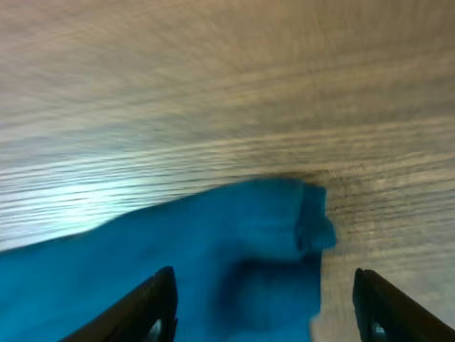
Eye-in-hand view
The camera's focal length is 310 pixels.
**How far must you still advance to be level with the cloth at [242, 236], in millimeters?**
33 mm ahead.

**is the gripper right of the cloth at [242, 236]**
yep

